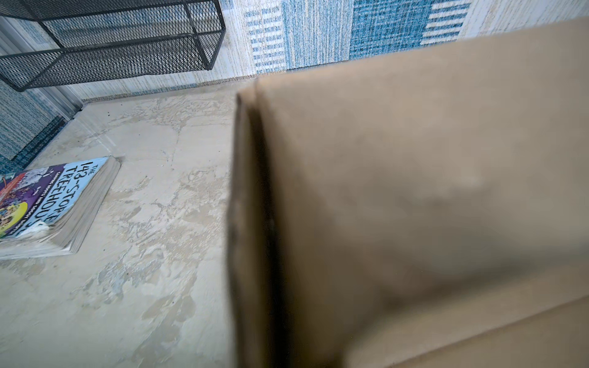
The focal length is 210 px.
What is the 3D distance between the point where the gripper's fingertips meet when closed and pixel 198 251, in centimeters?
15.2

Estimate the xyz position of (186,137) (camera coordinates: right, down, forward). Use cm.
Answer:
(-15.5, -6.0, 33.3)

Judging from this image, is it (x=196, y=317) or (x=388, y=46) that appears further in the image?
(x=388, y=46)

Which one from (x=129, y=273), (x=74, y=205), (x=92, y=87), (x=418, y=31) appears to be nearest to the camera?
(x=129, y=273)

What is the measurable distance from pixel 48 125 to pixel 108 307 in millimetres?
484

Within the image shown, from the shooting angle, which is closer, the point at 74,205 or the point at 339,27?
the point at 74,205

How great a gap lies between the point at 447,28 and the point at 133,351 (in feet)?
2.10

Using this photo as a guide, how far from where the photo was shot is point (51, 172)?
291 mm

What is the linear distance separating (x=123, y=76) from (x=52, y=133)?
322 mm

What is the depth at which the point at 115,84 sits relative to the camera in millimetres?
457

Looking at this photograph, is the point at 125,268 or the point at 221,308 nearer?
the point at 221,308

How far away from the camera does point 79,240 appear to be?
23.9cm

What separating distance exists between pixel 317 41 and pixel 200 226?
1.268ft

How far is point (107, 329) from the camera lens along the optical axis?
18.4cm

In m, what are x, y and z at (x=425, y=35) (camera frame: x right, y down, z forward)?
(0.281, -0.261, 0.404)

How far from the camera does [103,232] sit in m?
0.25

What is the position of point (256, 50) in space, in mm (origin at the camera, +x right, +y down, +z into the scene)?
(-52, -242, 417)

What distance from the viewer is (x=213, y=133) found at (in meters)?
0.33

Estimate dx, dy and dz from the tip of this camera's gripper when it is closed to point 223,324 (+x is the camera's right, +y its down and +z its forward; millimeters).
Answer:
(-49, 66, 81)

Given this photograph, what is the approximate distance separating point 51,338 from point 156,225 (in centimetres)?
11.8

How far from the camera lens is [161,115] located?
15.04 inches

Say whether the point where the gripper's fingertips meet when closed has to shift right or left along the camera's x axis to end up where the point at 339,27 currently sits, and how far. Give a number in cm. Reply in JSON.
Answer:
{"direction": "right", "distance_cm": 10.9}

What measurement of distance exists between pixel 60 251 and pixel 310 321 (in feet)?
0.96

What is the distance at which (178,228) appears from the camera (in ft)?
0.77

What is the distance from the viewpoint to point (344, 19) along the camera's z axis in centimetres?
38.3

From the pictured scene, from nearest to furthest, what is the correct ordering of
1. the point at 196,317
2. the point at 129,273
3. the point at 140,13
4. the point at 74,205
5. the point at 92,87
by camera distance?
the point at 196,317
the point at 129,273
the point at 74,205
the point at 140,13
the point at 92,87

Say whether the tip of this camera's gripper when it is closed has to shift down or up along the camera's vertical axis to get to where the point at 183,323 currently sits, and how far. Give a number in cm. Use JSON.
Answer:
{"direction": "down", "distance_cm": 6.8}
